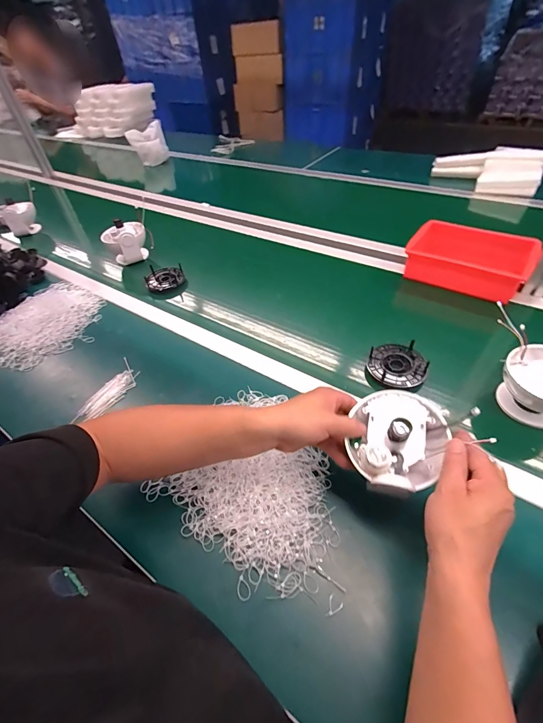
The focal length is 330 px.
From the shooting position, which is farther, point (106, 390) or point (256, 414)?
point (106, 390)

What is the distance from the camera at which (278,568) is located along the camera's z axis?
0.39 metres

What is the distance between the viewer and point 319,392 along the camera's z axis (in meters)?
0.41

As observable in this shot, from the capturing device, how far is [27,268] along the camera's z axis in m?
0.90

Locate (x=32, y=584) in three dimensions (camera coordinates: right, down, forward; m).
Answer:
(-0.165, 0.154, 0.222)

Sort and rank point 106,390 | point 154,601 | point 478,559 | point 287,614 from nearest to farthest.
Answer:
point 478,559, point 154,601, point 287,614, point 106,390

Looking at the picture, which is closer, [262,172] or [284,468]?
[284,468]

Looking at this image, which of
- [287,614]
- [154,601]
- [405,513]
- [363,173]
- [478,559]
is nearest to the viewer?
[478,559]

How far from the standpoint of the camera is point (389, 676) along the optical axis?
0.33 m

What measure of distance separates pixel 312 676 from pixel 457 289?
73.1 cm

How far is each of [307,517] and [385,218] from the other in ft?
4.00

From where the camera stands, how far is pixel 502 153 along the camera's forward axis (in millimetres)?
1097

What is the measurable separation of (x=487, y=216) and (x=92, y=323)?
1.22 meters

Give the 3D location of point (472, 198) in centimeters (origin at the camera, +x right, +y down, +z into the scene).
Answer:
(64.3, -51.9, 107.8)

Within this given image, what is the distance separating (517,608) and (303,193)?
144.4cm

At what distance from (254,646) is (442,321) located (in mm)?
757

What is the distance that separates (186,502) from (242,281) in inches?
28.88

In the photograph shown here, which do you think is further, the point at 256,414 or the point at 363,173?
the point at 363,173

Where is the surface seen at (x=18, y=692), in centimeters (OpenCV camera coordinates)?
(-13.3, 17.4, 16.7)

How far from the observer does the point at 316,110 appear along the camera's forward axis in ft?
7.82

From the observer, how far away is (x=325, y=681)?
331 mm

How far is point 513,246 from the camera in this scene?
2.451ft

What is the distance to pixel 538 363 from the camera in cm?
50.4
